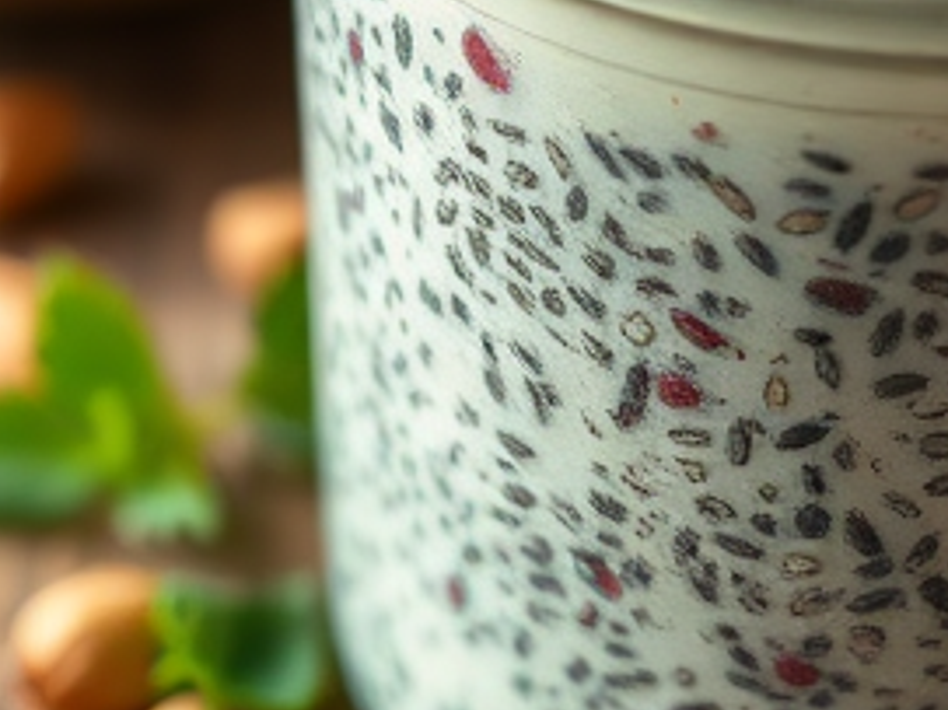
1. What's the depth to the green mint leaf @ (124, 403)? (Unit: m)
0.382 m.
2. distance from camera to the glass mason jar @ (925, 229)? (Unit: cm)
30.3 cm.
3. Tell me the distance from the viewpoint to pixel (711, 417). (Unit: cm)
31.2 cm.
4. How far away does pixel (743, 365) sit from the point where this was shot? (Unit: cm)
30.9 cm.
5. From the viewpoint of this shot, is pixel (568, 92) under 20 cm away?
No.
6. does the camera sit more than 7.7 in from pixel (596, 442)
Yes.
